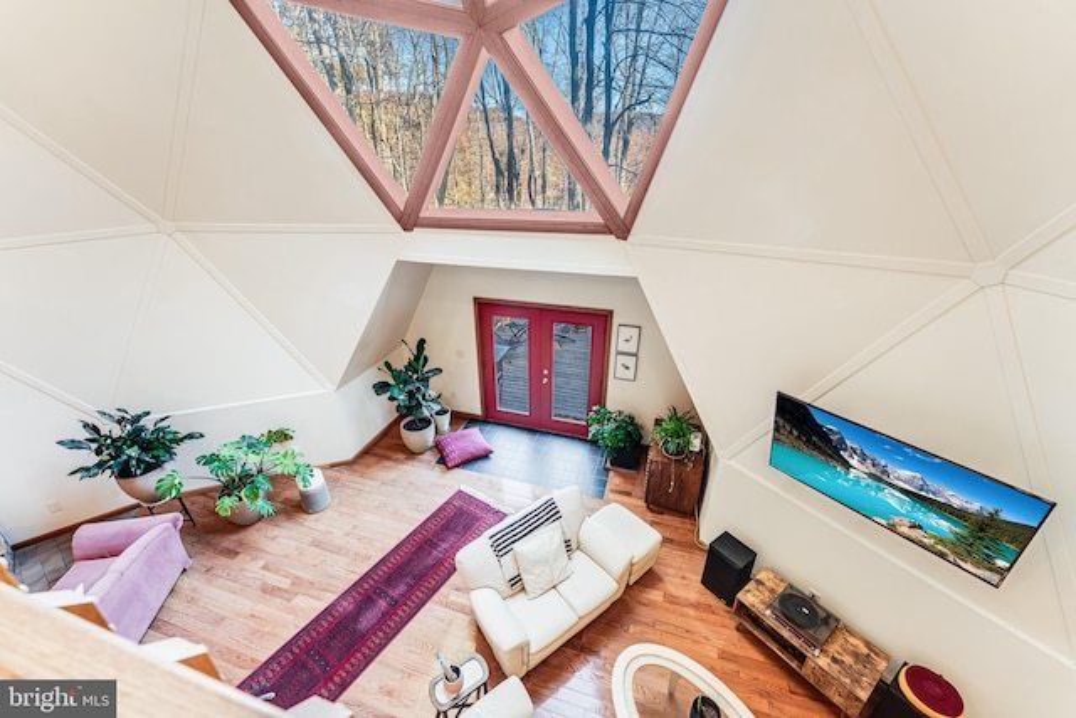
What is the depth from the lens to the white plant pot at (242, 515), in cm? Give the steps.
Edges: (232, 506), (256, 523)
Physical span across the view: about 29.4 cm
Apparent span = sqrt((256 - 232)^2 + (523 - 506)^2) = 29 px
Focal length: about 430 px
Distance = focal length * physical span / apparent span = 430 * 29.4 / 29 = 435.9 cm
